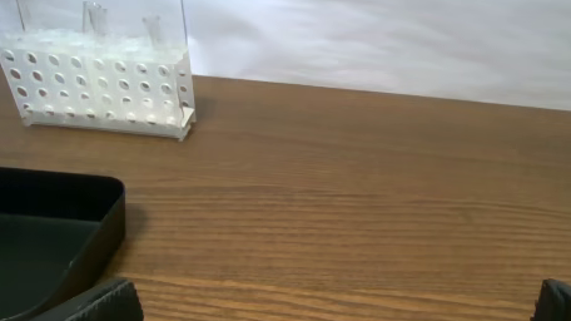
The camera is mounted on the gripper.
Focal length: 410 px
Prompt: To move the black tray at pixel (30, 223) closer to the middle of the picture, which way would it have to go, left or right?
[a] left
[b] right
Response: [b] right

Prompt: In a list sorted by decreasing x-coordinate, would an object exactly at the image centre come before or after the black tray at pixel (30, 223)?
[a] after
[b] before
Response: [b] before

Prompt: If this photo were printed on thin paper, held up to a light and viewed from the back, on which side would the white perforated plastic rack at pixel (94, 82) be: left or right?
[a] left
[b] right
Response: [b] right

